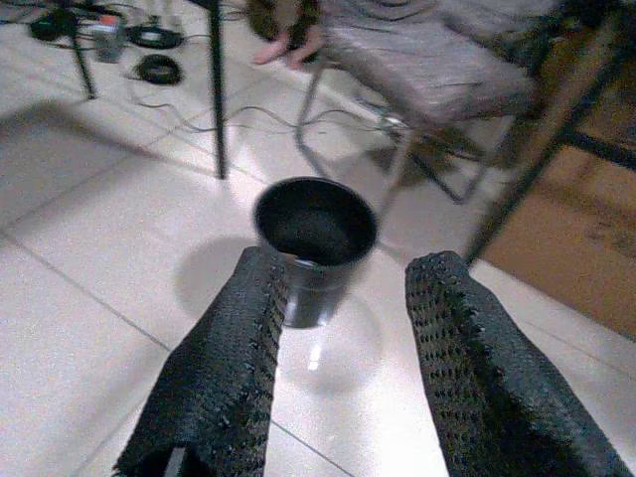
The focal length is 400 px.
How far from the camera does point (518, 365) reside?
0.060 m

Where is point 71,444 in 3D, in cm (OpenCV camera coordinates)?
(-40.9, 35.5, 67.1)

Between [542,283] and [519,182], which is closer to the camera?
[519,182]

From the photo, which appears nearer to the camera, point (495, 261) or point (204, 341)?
point (204, 341)

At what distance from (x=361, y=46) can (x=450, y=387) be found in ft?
3.087

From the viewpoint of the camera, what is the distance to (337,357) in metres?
0.834

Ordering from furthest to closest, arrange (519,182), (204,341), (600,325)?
(600,325), (519,182), (204,341)

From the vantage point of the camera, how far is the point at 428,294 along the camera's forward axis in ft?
0.291

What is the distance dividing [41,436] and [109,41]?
1.253 m

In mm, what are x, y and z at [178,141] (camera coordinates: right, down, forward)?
(-410, -273, 1201)

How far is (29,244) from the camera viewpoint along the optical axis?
0.901 m

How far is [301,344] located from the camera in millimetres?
843

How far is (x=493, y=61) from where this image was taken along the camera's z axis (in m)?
0.934

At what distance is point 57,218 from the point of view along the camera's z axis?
0.955 meters

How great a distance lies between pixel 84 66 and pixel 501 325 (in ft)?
4.686

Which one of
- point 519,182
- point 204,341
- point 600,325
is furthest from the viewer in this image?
point 600,325

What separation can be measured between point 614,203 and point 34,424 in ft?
3.750

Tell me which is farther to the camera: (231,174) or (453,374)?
(231,174)

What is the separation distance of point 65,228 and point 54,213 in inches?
2.26

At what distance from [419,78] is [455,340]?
33.50 inches

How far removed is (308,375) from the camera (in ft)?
2.634

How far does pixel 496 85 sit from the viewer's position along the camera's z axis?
876mm

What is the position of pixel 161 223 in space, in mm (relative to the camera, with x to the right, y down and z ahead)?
(-380, -24, 991)
